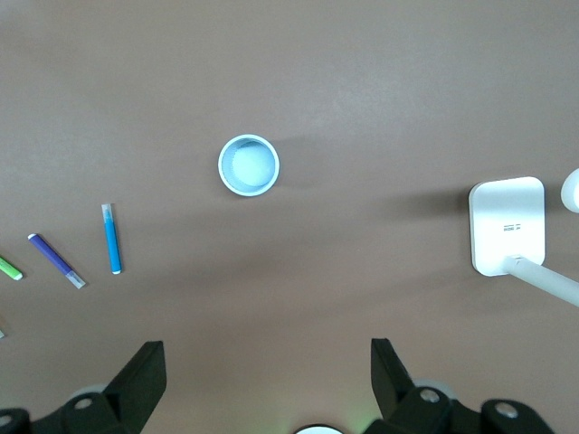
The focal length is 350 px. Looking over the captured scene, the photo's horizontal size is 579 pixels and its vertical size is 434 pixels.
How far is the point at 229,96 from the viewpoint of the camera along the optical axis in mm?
589

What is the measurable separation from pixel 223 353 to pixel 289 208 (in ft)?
1.04

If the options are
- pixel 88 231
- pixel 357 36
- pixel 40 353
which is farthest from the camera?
pixel 40 353

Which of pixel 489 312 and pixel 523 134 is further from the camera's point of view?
pixel 489 312

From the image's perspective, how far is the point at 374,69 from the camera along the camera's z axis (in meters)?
0.57

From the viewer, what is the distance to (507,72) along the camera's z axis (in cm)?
56.5

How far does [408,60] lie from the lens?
56.8cm

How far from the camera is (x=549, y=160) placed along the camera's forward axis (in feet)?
1.93

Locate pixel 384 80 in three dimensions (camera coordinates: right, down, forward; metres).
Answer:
(0.154, -0.227, 0.575)

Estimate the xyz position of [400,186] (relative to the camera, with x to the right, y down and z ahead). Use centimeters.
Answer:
(18.9, -5.5, 60.8)

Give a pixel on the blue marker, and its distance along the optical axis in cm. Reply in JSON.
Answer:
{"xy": [112, 238], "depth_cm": 63.4}

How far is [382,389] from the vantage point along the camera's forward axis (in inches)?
5.13

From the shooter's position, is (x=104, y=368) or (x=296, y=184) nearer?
(x=296, y=184)

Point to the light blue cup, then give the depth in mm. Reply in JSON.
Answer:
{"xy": [250, 166], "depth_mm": 600}

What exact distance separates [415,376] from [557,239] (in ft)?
1.19

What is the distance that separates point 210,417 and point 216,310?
0.784 ft

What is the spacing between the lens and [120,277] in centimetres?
65.9

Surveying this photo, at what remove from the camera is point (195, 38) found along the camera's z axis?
573 millimetres

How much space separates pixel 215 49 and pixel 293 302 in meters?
0.46
